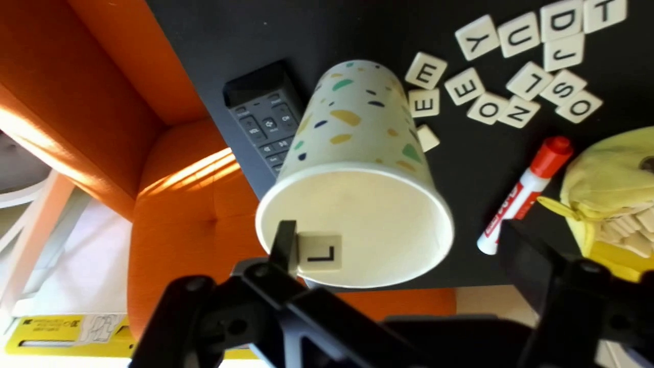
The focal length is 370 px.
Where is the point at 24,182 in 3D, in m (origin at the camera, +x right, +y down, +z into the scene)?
(-0.821, -0.011, 1.014)

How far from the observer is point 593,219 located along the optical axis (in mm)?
232

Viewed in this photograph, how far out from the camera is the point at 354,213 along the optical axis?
0.204 meters

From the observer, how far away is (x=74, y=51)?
66.5 centimetres

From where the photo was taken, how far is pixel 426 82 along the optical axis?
227 millimetres

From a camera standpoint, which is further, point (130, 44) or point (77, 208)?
point (77, 208)

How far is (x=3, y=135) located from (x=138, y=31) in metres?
0.520

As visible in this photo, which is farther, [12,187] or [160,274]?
[12,187]

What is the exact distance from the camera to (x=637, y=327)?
0.113 m

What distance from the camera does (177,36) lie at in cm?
22.2

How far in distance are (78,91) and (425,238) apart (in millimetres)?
721

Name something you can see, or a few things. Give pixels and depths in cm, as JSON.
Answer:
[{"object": "paper cup", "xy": [352, 122], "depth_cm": 16.3}, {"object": "yellow pouch", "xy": [607, 176], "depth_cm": 22.5}]

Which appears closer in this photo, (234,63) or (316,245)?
(316,245)

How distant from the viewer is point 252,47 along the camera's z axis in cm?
22.2

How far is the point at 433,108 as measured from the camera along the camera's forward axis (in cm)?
24.0

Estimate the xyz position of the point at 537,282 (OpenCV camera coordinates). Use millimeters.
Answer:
(73, 34, 131)

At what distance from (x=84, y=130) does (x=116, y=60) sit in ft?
0.531

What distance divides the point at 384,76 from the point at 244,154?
0.422ft
